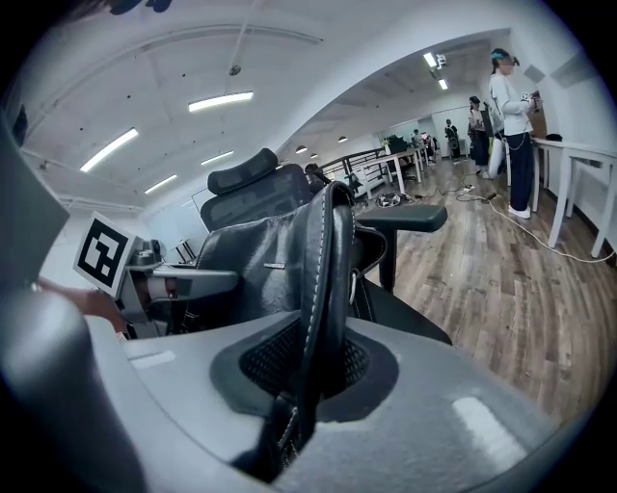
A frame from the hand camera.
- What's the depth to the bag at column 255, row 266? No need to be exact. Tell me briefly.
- 16 cm from the camera.
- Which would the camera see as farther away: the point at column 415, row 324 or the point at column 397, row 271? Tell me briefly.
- Probably the point at column 397, row 271.
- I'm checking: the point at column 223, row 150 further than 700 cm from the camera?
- no
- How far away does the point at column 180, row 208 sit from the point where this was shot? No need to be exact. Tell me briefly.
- 426 cm, roughly.
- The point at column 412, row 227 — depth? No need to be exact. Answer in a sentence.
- It's roughly 21 cm from the lens.
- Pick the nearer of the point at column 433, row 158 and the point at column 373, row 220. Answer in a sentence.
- I'd say the point at column 373, row 220.
